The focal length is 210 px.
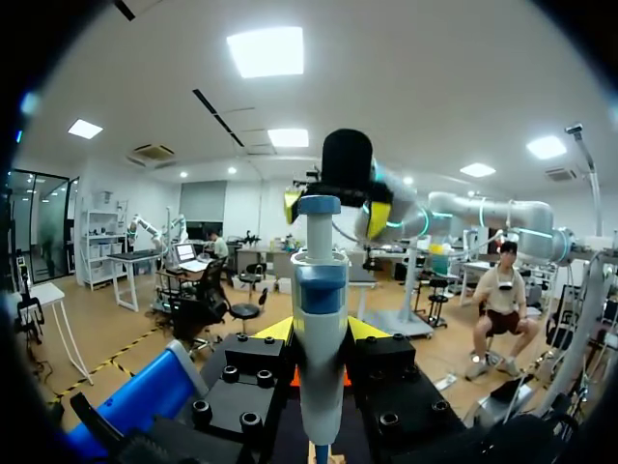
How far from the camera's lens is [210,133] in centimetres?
253.0

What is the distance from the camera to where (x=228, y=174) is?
4609 mm

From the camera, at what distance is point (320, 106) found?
2053 mm

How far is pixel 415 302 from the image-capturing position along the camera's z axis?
324.8 centimetres

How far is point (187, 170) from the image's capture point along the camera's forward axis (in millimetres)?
3991

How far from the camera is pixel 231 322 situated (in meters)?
2.31

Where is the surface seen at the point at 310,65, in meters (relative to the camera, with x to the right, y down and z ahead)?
(-0.072, -1.549, 1.303)

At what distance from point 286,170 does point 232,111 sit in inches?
98.65

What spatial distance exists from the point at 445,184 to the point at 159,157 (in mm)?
6621

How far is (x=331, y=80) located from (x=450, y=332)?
3219 millimetres

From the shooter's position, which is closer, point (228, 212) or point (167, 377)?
point (167, 377)

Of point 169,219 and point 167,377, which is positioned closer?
point 167,377

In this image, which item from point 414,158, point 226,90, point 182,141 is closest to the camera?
point 226,90

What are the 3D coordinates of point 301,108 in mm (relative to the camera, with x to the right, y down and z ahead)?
(-205, -1607, 2100)

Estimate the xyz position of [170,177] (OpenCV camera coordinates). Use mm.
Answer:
(-4043, -1753, 4319)

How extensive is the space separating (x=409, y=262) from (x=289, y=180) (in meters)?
3.91

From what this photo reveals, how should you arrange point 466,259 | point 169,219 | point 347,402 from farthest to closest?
point 466,259
point 169,219
point 347,402

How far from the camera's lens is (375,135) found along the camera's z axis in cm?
273.5

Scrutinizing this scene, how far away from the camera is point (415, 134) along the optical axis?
2.46 metres

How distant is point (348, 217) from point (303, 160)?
7.140 ft

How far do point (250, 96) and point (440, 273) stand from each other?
314.8 cm

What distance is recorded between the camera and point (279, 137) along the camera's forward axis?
2864mm

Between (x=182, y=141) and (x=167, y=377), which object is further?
(x=182, y=141)
